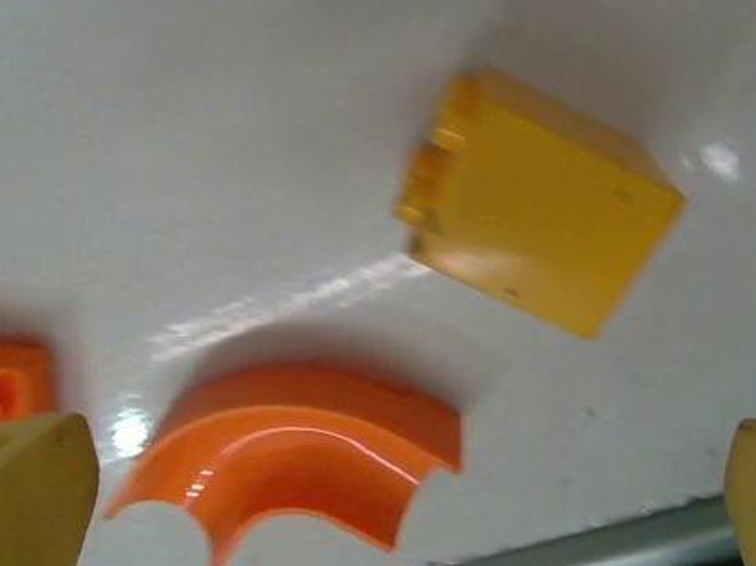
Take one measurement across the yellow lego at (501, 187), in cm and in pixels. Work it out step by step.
Real span ≈ 4.6 cm
Edge pixels: (423, 148), (646, 260)
Span in pixels = sqrt((646 - 423)^2 + (260 - 148)^2) = 250 px
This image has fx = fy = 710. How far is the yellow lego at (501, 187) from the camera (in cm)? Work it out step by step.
Distance from the camera = focal length * real span / span in pixels = 710 * 4.6 / 250 = 13.1 cm
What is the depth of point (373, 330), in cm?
16.7
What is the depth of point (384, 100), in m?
0.15
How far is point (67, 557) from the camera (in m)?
0.09
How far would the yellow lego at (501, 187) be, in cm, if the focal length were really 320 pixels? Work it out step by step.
Distance from the camera = focal length * real span / span in pixels = 320 * 4.6 / 250 = 5.9 cm
